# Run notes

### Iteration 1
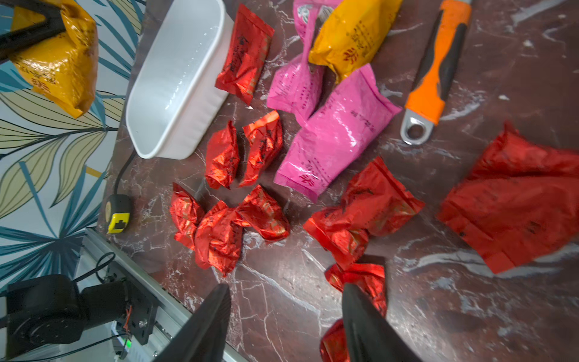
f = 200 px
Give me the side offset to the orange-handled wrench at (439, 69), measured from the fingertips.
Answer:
12.8 cm right
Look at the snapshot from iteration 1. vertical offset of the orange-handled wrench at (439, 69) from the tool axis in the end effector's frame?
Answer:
8.8 cm up

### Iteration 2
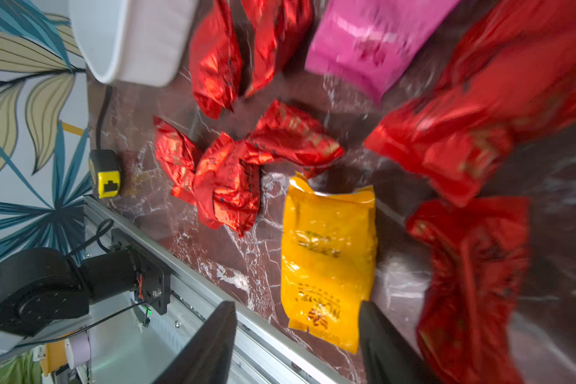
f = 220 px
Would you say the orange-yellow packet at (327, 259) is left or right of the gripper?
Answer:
right
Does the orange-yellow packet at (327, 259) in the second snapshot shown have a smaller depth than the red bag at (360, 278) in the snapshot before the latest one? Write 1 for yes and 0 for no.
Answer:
1
